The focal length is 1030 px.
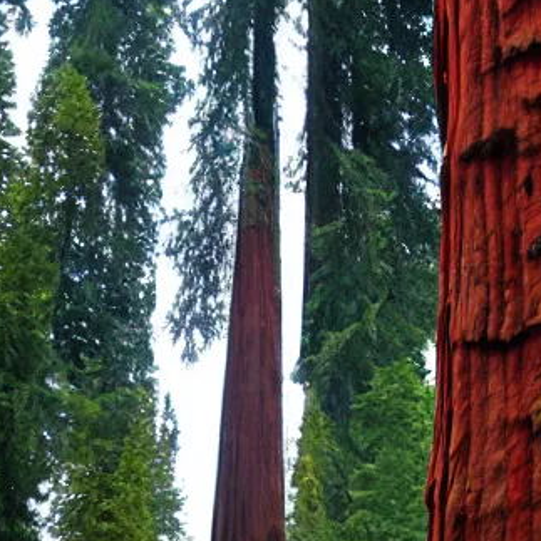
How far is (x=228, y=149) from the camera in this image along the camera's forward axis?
12.9 meters

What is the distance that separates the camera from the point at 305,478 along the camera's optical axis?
7957 mm

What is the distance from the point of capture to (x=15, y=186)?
728 centimetres

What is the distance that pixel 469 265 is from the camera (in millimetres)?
2623

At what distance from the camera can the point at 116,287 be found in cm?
1358

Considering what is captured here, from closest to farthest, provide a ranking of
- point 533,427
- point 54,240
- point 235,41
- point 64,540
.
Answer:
1. point 533,427
2. point 64,540
3. point 54,240
4. point 235,41

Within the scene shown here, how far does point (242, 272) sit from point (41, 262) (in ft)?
15.8

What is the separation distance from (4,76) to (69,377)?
16.3 feet

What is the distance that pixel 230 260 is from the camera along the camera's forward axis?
1432 cm

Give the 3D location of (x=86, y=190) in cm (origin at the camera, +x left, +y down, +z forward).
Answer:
(189, -83, 1050)

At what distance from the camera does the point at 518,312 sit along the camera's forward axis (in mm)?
2459

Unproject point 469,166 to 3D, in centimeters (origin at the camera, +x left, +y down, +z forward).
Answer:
(-53, -28, 273)

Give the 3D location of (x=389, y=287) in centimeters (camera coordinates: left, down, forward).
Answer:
(-131, 18, 1142)

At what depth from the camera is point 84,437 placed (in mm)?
6375

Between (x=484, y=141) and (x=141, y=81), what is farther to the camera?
(x=141, y=81)

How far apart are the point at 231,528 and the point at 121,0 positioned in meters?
7.56

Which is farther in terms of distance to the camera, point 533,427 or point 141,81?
point 141,81

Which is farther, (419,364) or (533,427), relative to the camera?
(419,364)

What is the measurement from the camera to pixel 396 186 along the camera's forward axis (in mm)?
12904

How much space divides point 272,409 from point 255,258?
178cm

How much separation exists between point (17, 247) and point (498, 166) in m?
5.01

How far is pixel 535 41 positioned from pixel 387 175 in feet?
32.5

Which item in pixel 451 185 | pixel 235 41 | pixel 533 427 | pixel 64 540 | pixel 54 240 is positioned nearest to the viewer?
pixel 533 427
